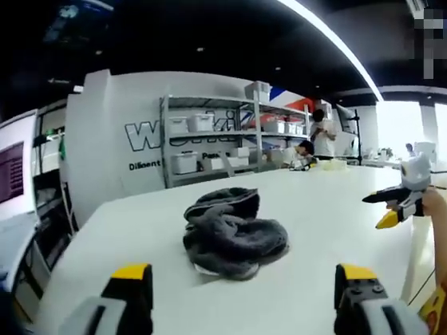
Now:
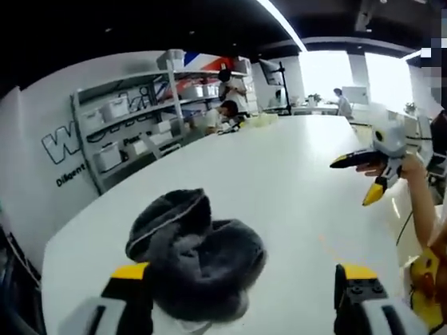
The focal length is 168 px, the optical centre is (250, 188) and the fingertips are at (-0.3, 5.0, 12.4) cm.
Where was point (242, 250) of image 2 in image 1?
[269, 236]
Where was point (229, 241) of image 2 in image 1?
[262, 228]
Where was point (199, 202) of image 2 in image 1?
[251, 197]
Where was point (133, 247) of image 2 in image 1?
[192, 210]
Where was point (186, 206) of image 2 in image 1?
[241, 197]
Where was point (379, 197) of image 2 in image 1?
[393, 224]
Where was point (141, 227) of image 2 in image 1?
[204, 201]
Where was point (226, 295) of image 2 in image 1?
[243, 260]
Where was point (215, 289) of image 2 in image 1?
[238, 251]
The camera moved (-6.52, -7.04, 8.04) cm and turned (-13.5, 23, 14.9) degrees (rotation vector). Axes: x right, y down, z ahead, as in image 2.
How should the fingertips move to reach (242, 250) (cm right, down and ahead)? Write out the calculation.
Same point in image 1: (269, 236)
Lens distortion: small
Without the rotation = (269, 236) rotated by (13.5, -23, -14.9) degrees = (208, 198)
Disparity in y = 198 − 250 = -52 px
Pixels from centre = 198 − 188 = 10 px
Depth = (focal length × move down − pixels from centre × move ahead) / disparity = (168 × (-7.04) − 10 × 8.04) / (-52) = (-1182.72 − 80.4) / (-52) = -1263.12 / (-52) = 24.3 cm
Right of the camera ≈ -1.3 cm
Down from the camera ≈ 9.5 cm
From the fingertips = (right, down, depth) − fingertips = (-1.3, 9.5, 24.3) − (-0.3, 5.0, 12.4) = (-1.0, 4.5, 11.9) cm
Between the fingers? no
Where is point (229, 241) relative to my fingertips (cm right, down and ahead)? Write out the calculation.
Same point in image 1: (262, 228)
Lens distortion: small
Without the rotation = (262, 228) rotated by (13.5, -23, -14.9) degrees = (199, 193)
Disparity in y = 193 − 241 = -48 px
Pixels from centre = 193 − 188 = 5 px
Depth = (focal length × move down − pixels from centre × move ahead) / disparity = (168 × (-7.04) − 5 × 8.04) / (-48) = (-1182.72 − 40.2) / (-48) = -1222.92 / (-48) = 25.5 cm
Right of the camera ≈ -3.3 cm
Down from the camera ≈ 8.3 cm
From the fingertips = (right, down, depth) − fingertips = (-3.3, 8.3, 25.5) − (-0.3, 5.0, 12.4) = (-3.0, 3.3, 13.1) cm
Between the fingers? no
